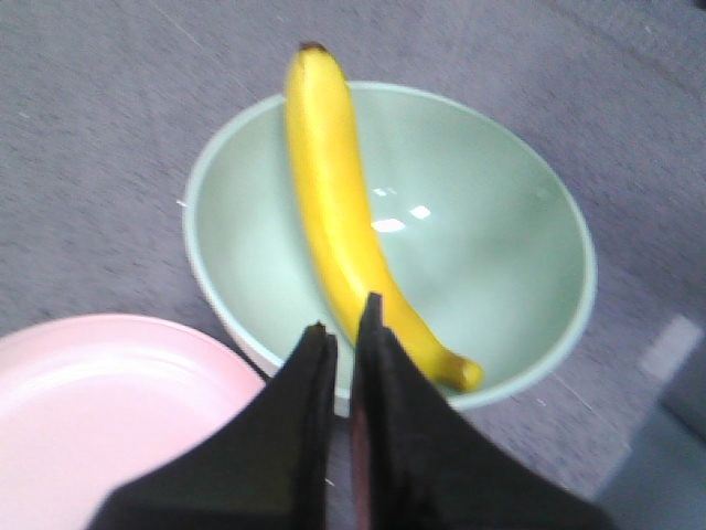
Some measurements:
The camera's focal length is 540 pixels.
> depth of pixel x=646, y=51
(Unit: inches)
23.0
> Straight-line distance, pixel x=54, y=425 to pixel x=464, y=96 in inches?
15.9
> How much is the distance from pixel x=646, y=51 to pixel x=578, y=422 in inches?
17.7
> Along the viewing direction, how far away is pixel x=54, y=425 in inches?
10.7
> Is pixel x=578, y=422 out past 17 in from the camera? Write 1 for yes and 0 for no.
0
